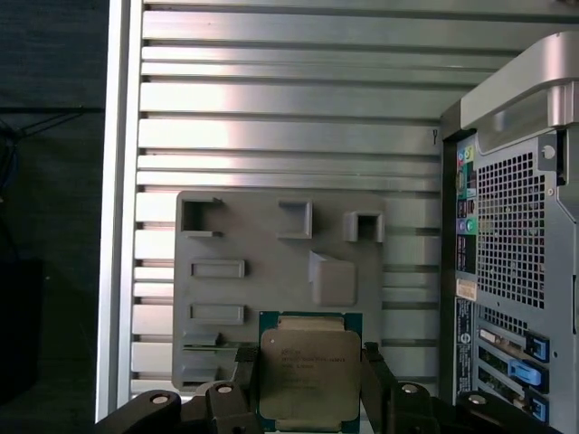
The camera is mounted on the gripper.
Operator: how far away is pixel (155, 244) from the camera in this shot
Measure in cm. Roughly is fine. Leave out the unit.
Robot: 38
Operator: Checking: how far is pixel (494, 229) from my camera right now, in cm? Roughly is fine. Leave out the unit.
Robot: 30
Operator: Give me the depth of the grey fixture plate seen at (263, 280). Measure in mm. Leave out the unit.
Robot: 376
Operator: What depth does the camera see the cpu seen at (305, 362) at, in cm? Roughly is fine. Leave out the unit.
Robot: 15
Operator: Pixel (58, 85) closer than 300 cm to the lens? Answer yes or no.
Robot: Yes.
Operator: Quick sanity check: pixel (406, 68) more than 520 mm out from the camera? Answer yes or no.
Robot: No.
